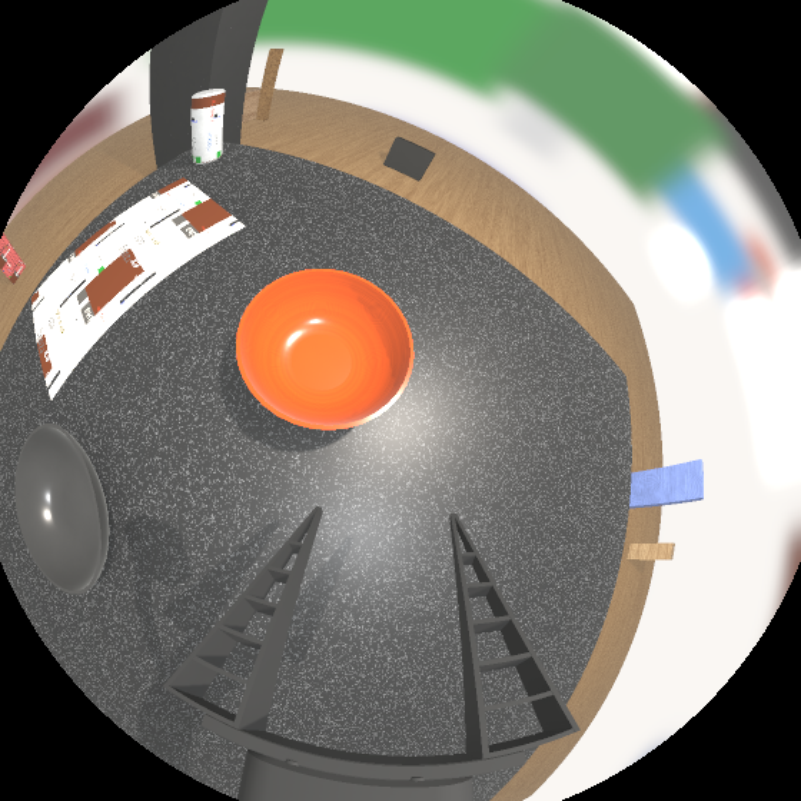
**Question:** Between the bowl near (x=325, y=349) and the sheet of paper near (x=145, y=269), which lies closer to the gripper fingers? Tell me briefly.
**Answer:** The bowl sits closer.

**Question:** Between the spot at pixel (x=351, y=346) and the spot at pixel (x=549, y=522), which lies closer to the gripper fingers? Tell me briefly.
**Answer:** The spot at pixel (x=351, y=346) sits closer.

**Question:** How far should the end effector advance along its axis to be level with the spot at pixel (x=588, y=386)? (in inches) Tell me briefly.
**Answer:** 11.1 inches or so.

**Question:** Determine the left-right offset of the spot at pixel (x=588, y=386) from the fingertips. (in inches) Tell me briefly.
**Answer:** About 12.9 inches to the right.

